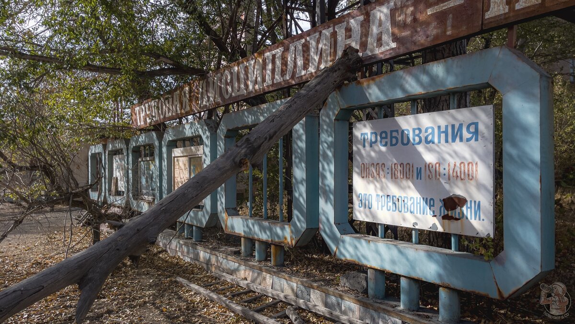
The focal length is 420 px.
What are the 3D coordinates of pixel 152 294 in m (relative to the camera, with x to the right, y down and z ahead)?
(-2.23, 2.17, 6.84)

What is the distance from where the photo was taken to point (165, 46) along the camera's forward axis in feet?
29.0

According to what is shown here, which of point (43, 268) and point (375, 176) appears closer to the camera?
point (375, 176)

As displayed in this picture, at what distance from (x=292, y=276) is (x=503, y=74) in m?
3.62

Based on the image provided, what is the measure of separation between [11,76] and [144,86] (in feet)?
8.65

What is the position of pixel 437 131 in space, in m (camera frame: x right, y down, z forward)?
(1.43, -0.29, 3.97)

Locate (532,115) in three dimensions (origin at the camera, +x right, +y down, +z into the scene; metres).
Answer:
(1.90, -0.36, 3.23)

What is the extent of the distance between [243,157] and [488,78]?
230cm

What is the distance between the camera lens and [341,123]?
205 inches

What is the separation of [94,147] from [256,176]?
8.33m

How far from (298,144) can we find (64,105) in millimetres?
8122

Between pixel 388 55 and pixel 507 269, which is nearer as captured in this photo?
pixel 507 269

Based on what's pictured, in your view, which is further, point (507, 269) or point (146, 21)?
point (146, 21)

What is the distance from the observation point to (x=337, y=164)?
5.16 meters

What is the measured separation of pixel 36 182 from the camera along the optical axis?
347 inches

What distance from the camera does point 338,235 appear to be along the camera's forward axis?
4.97m

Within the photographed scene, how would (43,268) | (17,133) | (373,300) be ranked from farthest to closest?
1. (43,268)
2. (17,133)
3. (373,300)

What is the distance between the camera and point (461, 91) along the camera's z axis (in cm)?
394

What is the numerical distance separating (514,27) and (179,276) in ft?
21.5

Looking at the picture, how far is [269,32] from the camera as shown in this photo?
28.8 feet

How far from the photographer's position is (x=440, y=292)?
3.92 meters

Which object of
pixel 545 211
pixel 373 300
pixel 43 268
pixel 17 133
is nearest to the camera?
pixel 545 211

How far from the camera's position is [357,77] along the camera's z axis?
5.21 meters
